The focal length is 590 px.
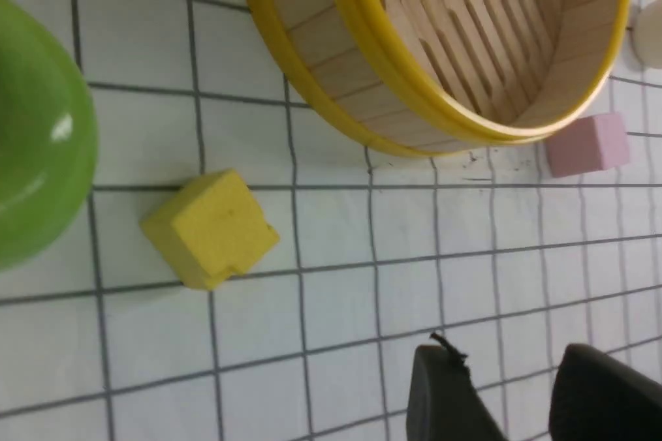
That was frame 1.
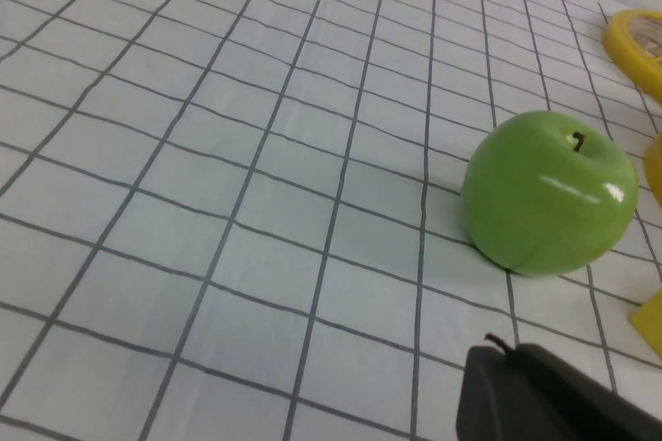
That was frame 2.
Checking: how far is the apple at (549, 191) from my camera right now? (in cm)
26.1
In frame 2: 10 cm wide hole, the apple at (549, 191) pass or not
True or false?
True
